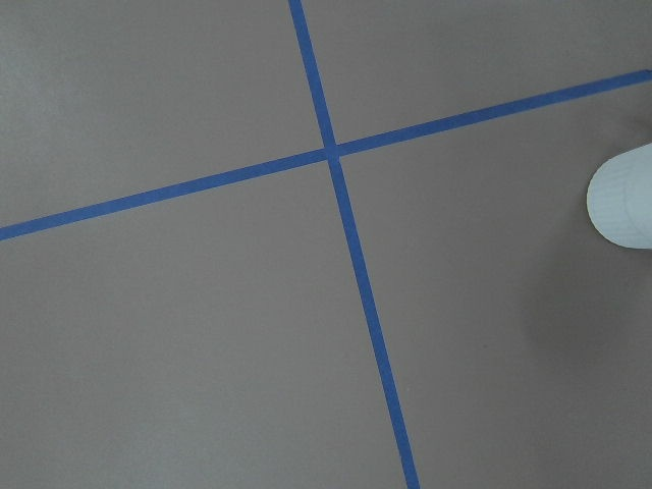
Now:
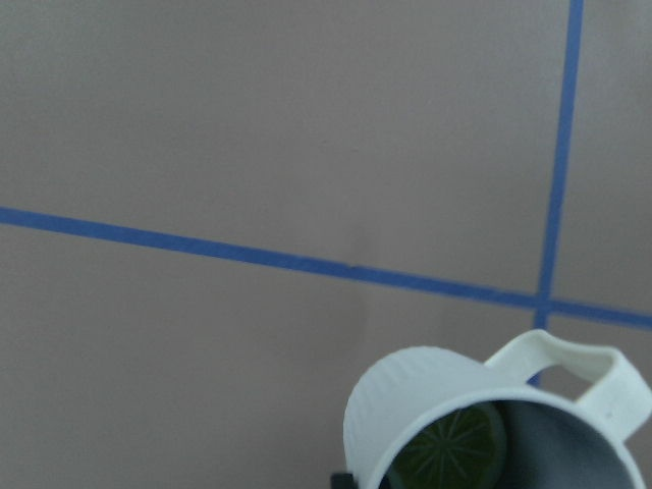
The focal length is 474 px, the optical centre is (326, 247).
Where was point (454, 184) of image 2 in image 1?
out of view
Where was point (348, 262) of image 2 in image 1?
[646, 68]
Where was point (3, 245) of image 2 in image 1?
[399, 158]
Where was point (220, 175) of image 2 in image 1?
[525, 43]
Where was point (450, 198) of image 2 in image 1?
out of view
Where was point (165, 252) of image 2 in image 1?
[512, 116]
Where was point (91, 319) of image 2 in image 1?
[482, 184]
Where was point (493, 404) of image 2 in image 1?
out of view
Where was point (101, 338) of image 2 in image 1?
[495, 194]
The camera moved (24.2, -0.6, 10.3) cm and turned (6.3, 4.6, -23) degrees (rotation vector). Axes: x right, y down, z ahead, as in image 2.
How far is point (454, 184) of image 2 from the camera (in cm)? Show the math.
Match in image 1: out of view, so can't triangulate
Depth ≈ 32.1 cm
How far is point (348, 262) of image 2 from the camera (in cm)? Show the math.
Match in image 1: (646, 68)
Lens distortion: small
With the camera's turn undone = (646, 68) rotated by (-6.3, -4.6, 23) degrees = (619, 252)
Shift in x = 619 - 348 = 271 px
Pixels from centre = 619 - 326 = 293 px
Depth = (focal length · move right - pixels from centre · move ahead) / shift = (474 · 24.2 - 293 · 10.3) / 271 = (11470.8 - 3017.9) / 271 = 8452.9 / 271 = 31.2 cm
